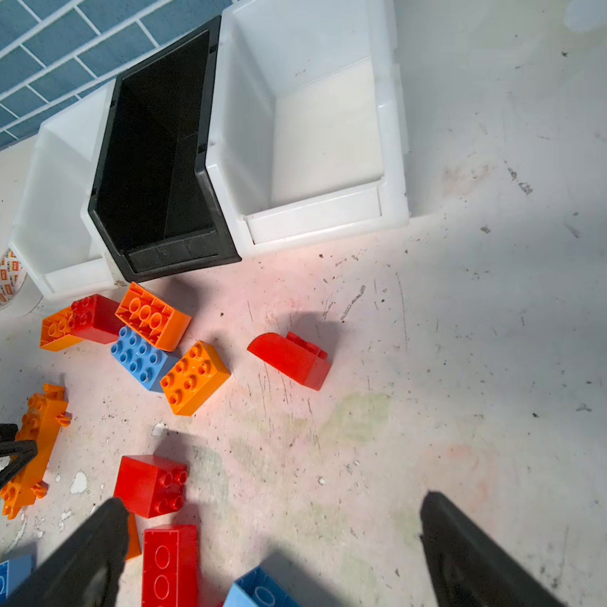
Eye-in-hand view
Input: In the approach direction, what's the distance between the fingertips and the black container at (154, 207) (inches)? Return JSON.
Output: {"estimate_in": 11.3}
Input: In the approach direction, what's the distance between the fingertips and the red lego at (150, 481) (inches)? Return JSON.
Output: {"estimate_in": 4.1}
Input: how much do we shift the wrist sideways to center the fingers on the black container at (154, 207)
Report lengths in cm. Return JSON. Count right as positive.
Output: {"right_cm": -11.3}
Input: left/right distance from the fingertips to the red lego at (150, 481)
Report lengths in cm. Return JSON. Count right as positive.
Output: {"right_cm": -8.3}
